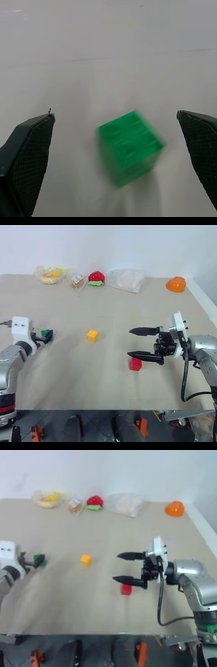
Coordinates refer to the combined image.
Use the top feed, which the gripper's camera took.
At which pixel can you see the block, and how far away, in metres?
(130, 148), 0.112 metres

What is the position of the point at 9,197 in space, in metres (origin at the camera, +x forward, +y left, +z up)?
(0.057, 0.033, -0.030)

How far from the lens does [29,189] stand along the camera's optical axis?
6.6cm

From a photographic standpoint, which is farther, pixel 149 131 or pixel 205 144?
pixel 149 131

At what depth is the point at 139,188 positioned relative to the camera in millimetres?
134

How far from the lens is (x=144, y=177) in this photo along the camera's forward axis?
13.8 cm

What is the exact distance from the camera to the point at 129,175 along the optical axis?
0.120 meters

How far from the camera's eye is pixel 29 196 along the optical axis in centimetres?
6.6

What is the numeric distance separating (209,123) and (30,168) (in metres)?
0.075

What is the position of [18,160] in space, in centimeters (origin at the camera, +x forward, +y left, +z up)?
(5.9, 3.1, -1.8)

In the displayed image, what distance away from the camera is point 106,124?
0.402 ft

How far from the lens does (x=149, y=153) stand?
0.366ft

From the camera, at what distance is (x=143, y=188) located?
134 mm

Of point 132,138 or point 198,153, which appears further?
point 132,138

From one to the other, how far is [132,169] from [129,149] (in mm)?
14

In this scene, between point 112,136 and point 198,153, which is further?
point 112,136
